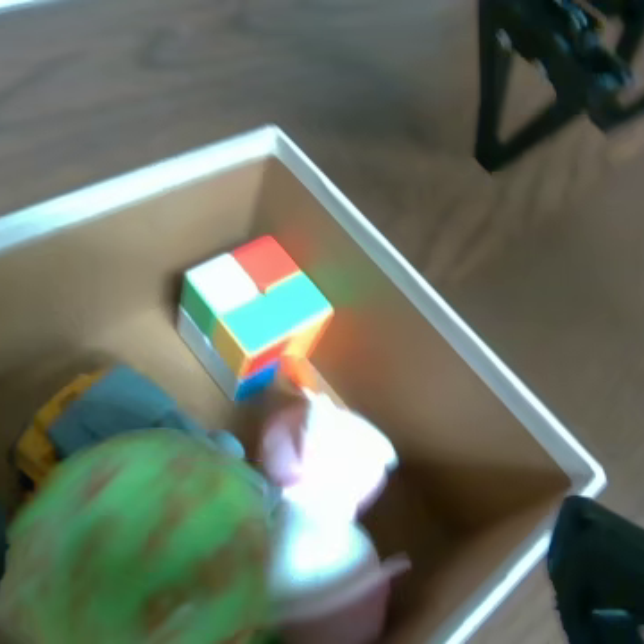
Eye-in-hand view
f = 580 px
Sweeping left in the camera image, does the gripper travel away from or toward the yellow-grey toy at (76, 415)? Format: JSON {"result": "toward"}
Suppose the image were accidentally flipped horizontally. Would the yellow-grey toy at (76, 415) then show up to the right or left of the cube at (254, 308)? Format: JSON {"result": "right"}
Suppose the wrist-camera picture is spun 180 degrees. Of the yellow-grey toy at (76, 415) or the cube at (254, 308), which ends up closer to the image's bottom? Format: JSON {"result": "the cube"}
